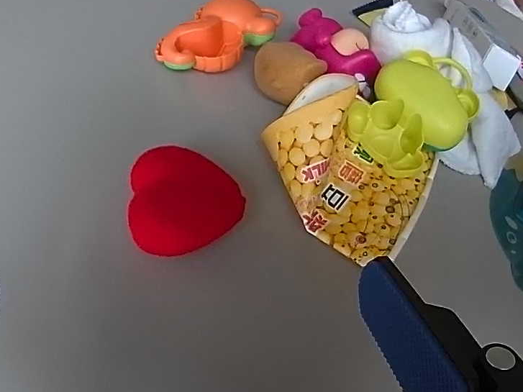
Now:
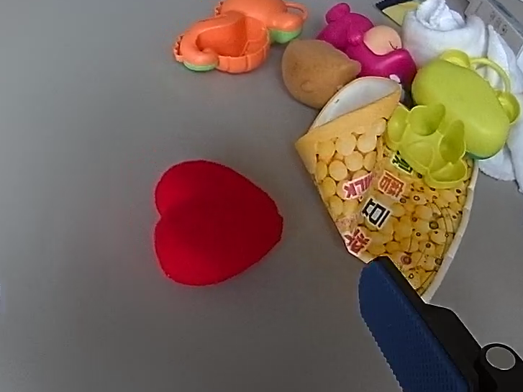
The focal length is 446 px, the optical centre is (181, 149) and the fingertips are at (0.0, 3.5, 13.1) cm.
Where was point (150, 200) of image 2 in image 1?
[126, 181]
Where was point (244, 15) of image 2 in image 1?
[221, 19]
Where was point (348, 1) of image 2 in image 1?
[321, 6]
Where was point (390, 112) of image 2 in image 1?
[347, 104]
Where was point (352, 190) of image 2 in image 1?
[309, 174]
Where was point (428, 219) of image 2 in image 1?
[385, 204]
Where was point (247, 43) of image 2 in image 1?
[224, 45]
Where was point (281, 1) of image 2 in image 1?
[257, 7]
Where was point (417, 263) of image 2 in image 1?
[372, 242]
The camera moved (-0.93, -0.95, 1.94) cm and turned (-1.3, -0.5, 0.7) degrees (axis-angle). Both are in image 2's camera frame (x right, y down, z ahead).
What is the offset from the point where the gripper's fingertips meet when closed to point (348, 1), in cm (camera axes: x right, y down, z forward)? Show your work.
In image 1: (321, 6)
Lens distortion: too large to triangulate
Depth by eye ≈ 31.2 cm
Right of the camera ≈ 12.8 cm
Down from the camera ≈ -11.4 cm
Offset = (right, down, depth) − fingertips = (12.8, -11.4, 31.2) − (0.0, 3.5, 13.1) = (12.8, -14.9, 18.1) cm
Between the fingers? no
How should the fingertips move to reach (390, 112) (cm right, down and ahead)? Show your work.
In image 1: (347, 104)
Lens distortion: too large to triangulate
Depth by eye ≈ 15.9 cm
Right of the camera ≈ 8.1 cm
Down from the camera ≈ -1.5 cm
Offset = (right, down, depth) − fingertips = (8.1, -1.5, 15.9) − (0.0, 3.5, 13.1) = (8.1, -5.0, 2.8) cm
Between the fingers? no
